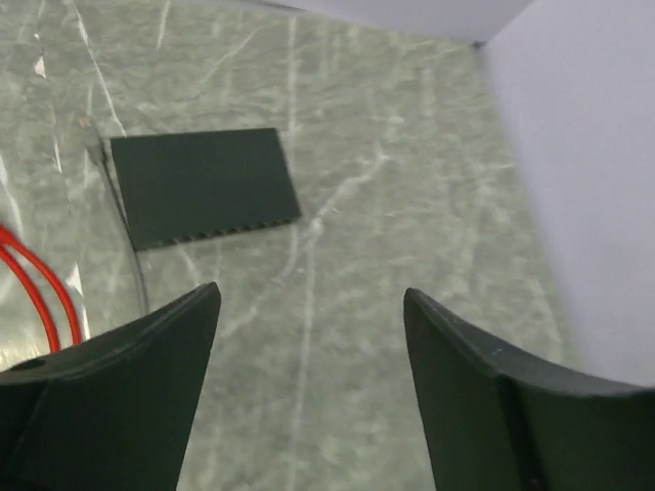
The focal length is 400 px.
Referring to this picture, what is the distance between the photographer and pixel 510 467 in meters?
0.07

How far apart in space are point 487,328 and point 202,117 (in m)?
0.43

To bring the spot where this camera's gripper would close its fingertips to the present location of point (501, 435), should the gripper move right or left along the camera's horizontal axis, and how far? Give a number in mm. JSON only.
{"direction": "right", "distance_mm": 35}

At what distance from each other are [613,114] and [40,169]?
0.67 metres

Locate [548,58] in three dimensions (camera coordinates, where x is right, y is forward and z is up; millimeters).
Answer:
(334, 597, 285)

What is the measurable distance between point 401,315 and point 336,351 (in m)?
0.10

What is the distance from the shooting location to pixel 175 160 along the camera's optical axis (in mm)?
363

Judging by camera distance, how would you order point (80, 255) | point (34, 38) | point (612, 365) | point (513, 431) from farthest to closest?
1. point (612, 365)
2. point (34, 38)
3. point (80, 255)
4. point (513, 431)

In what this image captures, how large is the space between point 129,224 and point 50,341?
0.11 meters

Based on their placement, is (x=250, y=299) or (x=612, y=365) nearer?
(x=250, y=299)

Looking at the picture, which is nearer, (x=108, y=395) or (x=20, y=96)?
(x=108, y=395)

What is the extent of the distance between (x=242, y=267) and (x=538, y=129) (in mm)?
522

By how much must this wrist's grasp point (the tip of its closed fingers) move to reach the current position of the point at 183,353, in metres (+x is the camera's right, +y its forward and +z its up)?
(-0.035, -0.034, -0.013)

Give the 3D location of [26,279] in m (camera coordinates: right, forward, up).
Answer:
(-0.236, 0.311, -0.025)

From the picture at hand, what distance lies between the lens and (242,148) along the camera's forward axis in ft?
1.30

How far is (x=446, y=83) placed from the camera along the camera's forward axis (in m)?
0.60

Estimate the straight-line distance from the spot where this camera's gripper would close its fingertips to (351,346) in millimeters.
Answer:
291

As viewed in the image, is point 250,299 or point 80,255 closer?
point 80,255

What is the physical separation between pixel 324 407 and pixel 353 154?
29.0cm

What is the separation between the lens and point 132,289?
34.6cm

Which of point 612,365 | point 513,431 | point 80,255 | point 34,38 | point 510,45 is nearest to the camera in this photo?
point 513,431

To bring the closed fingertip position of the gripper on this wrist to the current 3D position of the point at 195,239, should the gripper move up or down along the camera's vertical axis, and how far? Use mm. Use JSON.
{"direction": "up", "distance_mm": 26}

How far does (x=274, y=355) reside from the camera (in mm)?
387

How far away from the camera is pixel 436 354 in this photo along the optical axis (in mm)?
105

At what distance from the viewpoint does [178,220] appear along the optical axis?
1.157 ft

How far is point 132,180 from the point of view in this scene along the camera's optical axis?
34.3cm

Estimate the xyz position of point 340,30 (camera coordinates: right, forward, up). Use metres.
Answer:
(0.019, 0.531, 0.291)
